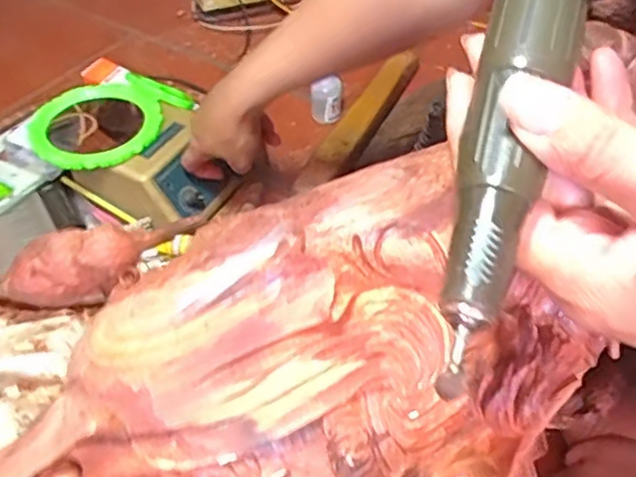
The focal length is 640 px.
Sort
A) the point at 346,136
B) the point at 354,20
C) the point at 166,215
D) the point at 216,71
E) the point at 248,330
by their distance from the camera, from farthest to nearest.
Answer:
1. the point at 216,71
2. the point at 346,136
3. the point at 166,215
4. the point at 354,20
5. the point at 248,330

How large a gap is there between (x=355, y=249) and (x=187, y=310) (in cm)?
6.4

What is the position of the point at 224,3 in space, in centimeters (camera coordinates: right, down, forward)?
(-13.7, -34.4, 93.8)

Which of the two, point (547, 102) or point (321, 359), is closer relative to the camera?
point (547, 102)

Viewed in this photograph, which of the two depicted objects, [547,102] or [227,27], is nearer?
[547,102]

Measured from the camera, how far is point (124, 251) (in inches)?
9.64

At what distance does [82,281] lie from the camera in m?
0.246

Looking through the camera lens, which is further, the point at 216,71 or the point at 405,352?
the point at 216,71

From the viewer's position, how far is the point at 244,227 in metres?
0.234

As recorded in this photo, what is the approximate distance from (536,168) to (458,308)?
45mm

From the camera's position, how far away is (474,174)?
177 millimetres

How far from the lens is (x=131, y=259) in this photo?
248 mm

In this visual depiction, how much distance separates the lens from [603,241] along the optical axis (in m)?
0.177

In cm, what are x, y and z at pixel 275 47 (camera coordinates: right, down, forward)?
(-3.1, -13.9, 46.5)

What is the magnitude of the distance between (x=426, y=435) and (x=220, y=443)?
0.080 m

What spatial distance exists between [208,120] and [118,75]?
9.29 inches

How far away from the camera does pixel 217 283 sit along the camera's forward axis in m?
0.221

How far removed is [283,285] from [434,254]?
58 mm

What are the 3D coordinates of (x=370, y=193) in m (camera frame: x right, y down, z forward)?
(0.020, -0.017, 0.241)

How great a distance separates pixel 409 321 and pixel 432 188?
5.2 centimetres

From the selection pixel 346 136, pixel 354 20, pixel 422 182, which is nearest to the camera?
pixel 422 182

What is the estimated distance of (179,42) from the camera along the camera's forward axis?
0.888 meters

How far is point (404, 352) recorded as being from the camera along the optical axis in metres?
0.237
